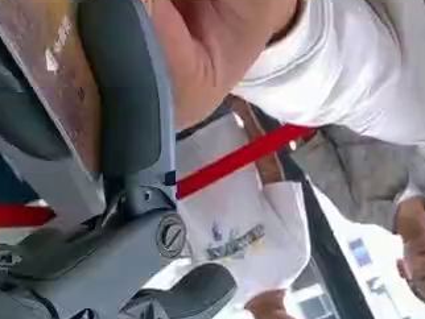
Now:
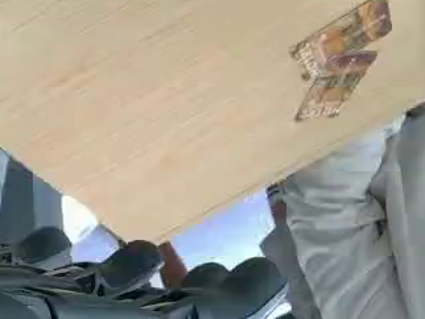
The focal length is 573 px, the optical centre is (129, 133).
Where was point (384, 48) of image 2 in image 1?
out of view
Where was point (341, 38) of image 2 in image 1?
out of view
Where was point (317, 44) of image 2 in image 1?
out of view
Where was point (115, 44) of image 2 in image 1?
out of view
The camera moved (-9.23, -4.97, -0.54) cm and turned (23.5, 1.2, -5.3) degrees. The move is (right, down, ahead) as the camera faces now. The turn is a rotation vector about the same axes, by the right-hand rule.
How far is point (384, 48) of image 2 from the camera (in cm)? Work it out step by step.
Match in image 1: out of view, so can't triangulate
Depth ≈ 51.5 cm
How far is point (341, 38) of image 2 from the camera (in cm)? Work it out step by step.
Match in image 1: out of view, so can't triangulate
Depth ≈ 48.3 cm
